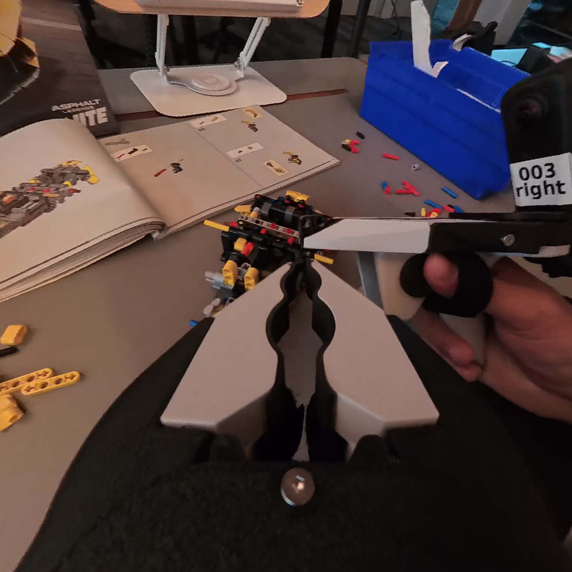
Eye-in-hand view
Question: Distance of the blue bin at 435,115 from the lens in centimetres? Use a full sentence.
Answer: From where the picture was taken, the blue bin at 435,115 is about 38.8 centimetres away.

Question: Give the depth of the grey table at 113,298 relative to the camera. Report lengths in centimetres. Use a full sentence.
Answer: From where the picture was taken, the grey table at 113,298 is about 24.8 centimetres away.

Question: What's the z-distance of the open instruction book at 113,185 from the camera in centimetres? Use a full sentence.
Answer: The camera sees the open instruction book at 113,185 at a depth of 29.6 centimetres.

